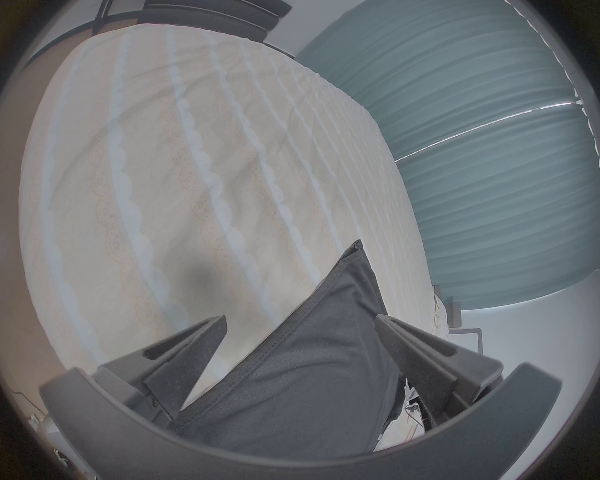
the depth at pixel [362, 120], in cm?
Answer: Close to 63.5 cm.
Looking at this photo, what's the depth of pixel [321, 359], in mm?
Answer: Somewhere near 184 mm.
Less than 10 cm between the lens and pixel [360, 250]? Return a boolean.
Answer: false
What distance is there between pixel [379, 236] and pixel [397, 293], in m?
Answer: Best guess: 0.187 m.
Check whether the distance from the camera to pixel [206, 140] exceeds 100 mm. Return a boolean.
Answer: true
